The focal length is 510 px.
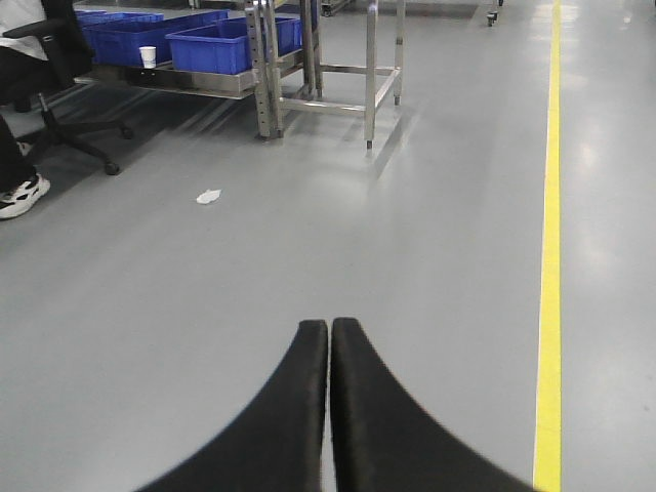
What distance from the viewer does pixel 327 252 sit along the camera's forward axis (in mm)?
1768

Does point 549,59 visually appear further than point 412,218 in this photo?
Yes

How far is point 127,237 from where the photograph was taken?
1896mm

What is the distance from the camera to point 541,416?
4.013 feet

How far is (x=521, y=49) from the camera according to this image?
362.4 cm

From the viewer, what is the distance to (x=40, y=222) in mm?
2000

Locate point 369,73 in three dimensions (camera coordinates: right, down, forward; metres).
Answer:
(0.184, -0.684, 2.216)

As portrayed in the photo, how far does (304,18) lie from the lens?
275.2 centimetres

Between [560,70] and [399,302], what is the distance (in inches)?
96.25

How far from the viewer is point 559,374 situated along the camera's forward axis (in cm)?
132.2

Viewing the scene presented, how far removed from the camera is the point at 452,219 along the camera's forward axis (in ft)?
6.272

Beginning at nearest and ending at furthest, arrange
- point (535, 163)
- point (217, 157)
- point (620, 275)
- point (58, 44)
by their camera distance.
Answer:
point (620, 275), point (58, 44), point (535, 163), point (217, 157)

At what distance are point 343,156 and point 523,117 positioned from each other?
1.020 metres

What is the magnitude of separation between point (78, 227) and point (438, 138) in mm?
1650

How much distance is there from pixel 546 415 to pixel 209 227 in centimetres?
128.9

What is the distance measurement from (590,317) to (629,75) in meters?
2.325

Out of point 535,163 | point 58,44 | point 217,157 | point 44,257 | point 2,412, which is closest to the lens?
point 2,412

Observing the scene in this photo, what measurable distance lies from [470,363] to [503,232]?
64.6 centimetres

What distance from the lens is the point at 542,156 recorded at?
90.60 inches

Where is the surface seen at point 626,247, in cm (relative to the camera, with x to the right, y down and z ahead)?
(102.6, 6.2, 175.1)

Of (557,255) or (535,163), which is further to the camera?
(535,163)

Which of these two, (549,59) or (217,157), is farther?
(549,59)

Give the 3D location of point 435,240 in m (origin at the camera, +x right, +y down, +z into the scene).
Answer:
(0.384, 0.039, 1.808)
